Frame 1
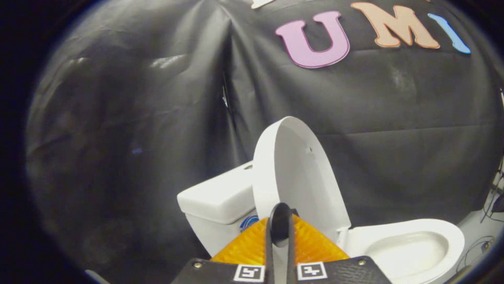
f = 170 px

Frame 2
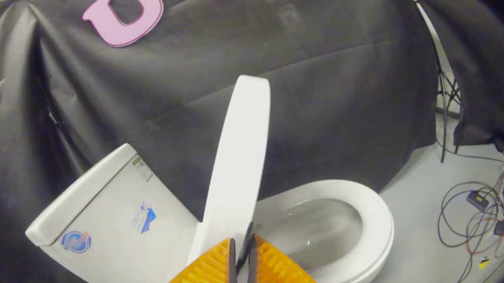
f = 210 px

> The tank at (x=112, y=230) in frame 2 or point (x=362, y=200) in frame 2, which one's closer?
the tank at (x=112, y=230) in frame 2
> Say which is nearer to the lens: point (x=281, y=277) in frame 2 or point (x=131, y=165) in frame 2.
That's point (x=281, y=277) in frame 2.
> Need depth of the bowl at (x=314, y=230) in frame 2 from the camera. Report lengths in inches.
The bowl at (x=314, y=230) in frame 2 sits about 18.9 inches away.
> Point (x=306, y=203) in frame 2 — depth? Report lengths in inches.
Point (x=306, y=203) in frame 2 sits about 18.8 inches away.
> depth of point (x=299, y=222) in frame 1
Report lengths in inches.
Roughly 4.5 inches from the viewpoint.
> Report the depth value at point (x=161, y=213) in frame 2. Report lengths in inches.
Depth: 17.0 inches.
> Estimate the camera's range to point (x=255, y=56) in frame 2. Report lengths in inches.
Looks like 23.8 inches.
